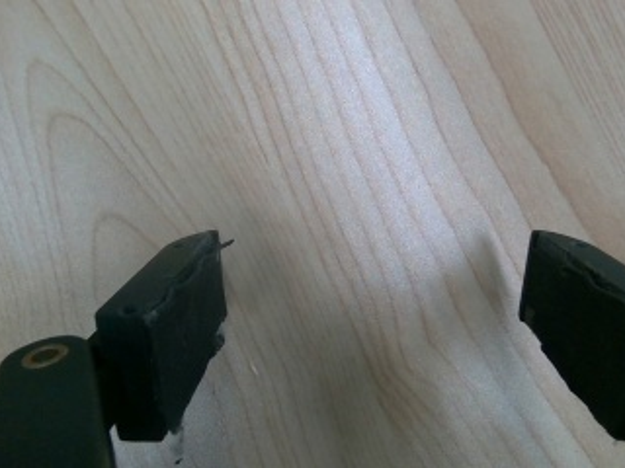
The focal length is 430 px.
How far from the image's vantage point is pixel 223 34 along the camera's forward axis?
4.54 inches

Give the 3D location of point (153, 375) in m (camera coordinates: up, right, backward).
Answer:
(-0.021, -0.023, -0.064)

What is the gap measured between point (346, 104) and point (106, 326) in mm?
81

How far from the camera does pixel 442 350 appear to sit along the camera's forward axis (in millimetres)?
111

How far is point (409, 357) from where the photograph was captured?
11.0 centimetres

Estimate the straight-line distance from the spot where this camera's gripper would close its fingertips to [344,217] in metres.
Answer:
0.013

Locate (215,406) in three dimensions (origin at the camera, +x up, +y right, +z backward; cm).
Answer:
(-4.4, -2.4, -11.0)

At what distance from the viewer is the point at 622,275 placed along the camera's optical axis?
6.6 centimetres

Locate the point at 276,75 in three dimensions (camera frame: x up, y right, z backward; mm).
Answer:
(43, -10, -115)

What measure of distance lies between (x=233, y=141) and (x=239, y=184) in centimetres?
1.2

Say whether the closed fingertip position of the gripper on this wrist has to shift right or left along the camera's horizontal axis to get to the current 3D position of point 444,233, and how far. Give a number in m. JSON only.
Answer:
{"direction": "right", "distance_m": 0.020}

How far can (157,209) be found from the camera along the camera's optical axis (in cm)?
11.2

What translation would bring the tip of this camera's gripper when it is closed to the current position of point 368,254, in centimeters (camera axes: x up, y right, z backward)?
(0.1, -0.1, -0.1)

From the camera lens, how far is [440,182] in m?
0.113

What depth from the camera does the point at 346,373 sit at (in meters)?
0.110

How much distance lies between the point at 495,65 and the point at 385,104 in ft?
0.109

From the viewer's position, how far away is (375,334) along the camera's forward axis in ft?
0.364

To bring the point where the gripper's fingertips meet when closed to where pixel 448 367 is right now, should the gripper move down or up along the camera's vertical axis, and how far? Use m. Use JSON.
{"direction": "down", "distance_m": 0.029}

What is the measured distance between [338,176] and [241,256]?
3.3 centimetres

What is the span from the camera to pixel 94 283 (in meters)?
0.110

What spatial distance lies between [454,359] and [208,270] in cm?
7.0

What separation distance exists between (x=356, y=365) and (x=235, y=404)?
32 millimetres
